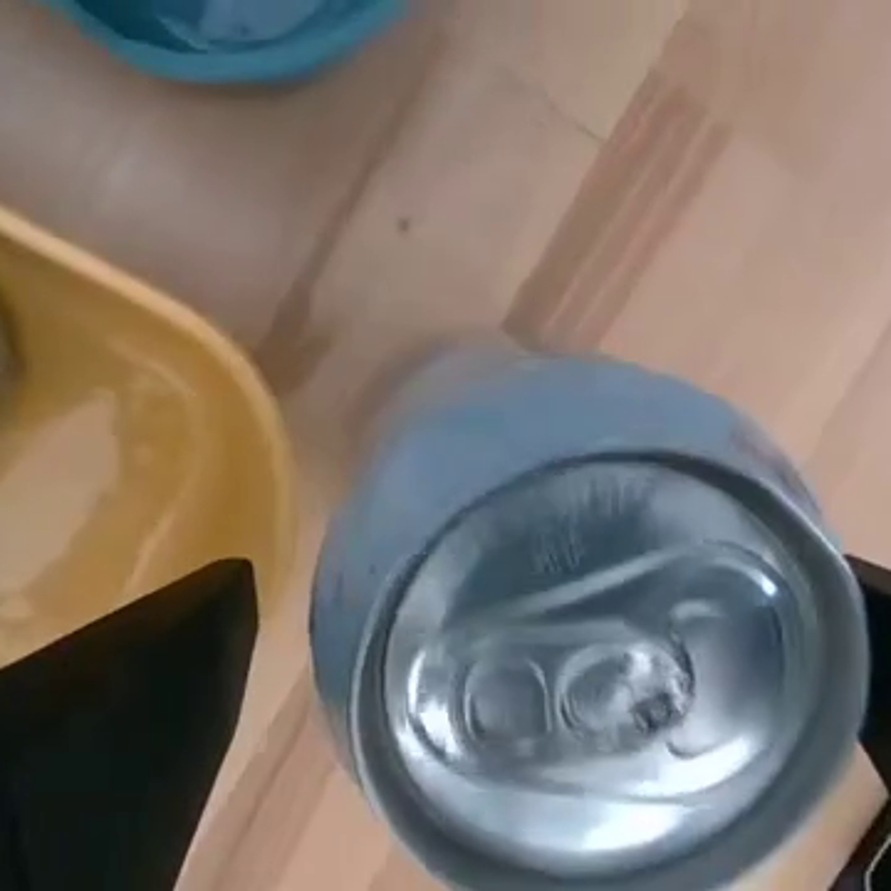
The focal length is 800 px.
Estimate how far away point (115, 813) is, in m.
0.07
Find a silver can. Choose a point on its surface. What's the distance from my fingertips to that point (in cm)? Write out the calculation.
Where the fingertips would meet: at (545, 592), depth ~ 11.0 cm
Silver can: at (590, 629), depth ~ 8.3 cm
Ahead = object depth - fingertip depth = 8.3 - 11.0 = -2.7 cm
Right of the fingertips ~ 0.2 cm
Down from the fingertips ~ -0.1 cm
Straight-line distance = sqrt(ahead**2 + right**2 + down**2) = sqrt((-2.7)**2 + 0.2**2 + (-0.1)**2) = 2.7 cm
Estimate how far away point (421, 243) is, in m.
0.19
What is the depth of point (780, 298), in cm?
21.1
